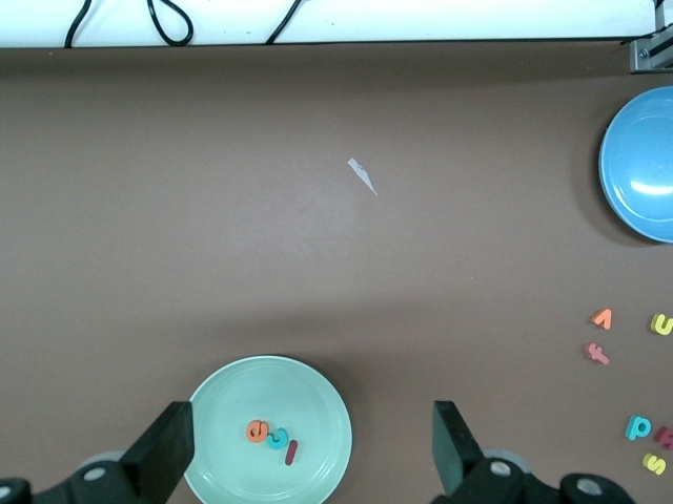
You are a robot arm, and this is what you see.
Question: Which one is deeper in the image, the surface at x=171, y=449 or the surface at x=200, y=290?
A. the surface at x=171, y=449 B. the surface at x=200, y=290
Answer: B

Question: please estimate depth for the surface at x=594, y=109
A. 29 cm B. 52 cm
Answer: B

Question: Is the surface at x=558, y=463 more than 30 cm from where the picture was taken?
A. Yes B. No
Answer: A

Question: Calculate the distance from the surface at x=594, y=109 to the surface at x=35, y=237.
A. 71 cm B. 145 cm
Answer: A

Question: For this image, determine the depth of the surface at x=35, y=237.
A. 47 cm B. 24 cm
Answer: A

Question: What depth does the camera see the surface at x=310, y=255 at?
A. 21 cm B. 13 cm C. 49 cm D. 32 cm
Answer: C

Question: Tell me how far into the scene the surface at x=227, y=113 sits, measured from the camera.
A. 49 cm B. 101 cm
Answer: A

